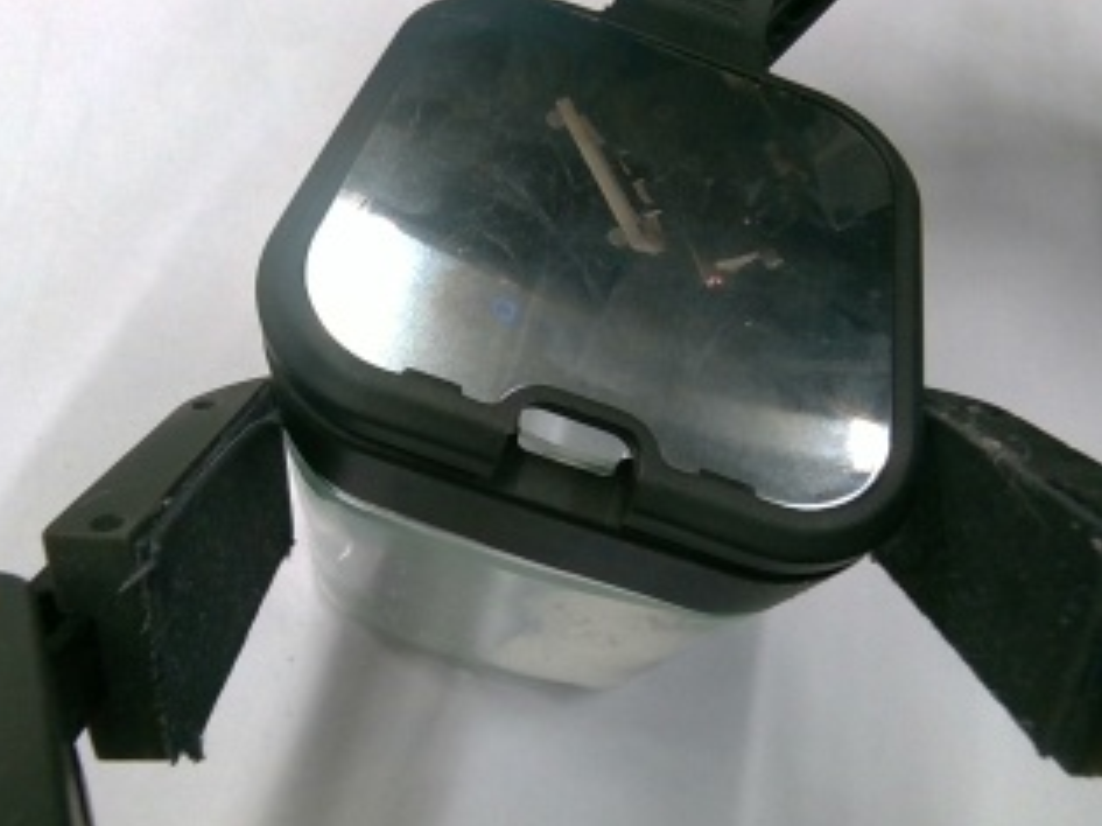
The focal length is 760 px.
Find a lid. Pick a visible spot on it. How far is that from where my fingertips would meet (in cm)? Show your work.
Where the fingertips would meet: pixel (572, 456), depth ≈ 11.2 cm
Lid: pixel (599, 229), depth ≈ 8.1 cm
Forward = object depth - fingertip depth = 8.1 - 11.2 = -3.1 cm
Right of the fingertips ≈ 0.0 cm
Down from the fingertips ≈ -2.6 cm
Total distance = √(forward² + right² + down²) = √((-3.1)² + 0.0² + (-2.6)²) = 4.0 cm
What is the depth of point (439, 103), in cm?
8.6
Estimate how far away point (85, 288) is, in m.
0.170
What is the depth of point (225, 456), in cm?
8.0
